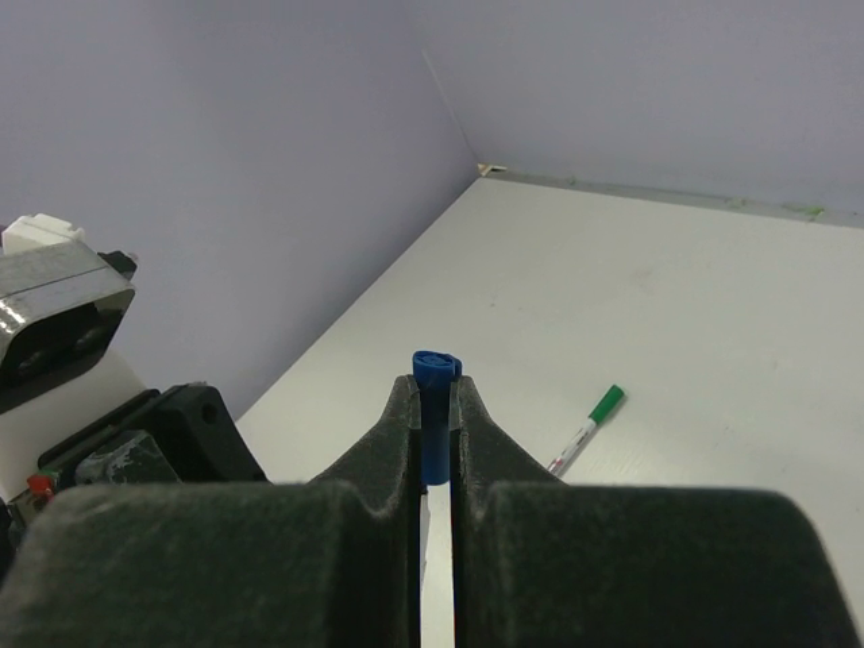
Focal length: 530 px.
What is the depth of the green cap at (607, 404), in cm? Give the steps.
True size ≈ 3.9 cm
Edge pixels: (593, 421), (620, 389)
Size in pixels = sqrt((620 - 593)^2 + (421 - 389)^2) = 42 px
Depth = focal length * true size / size in pixels = 530 * 3.9 / 42 = 49.2 cm
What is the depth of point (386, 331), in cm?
71.3
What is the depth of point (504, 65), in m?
0.696
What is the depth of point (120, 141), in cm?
59.1
